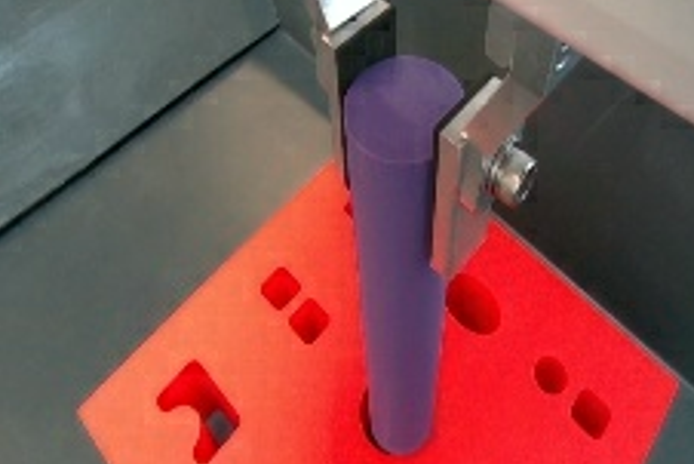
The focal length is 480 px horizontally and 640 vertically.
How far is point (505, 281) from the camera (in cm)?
28.6
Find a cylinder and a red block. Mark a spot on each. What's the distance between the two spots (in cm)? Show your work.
Cylinder: at (394, 112), depth ≈ 12.3 cm
Red block: at (237, 437), depth ≈ 24.2 cm
Gap across the image ≈ 11.6 cm
Depth gap = 24.2 − 12.3 = 11.9 cm
Distance = √(gap across the image² + depth gap²) = √(11.6² + 11.9²) = 16.6 cm
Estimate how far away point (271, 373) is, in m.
0.258
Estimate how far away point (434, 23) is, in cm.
35.3
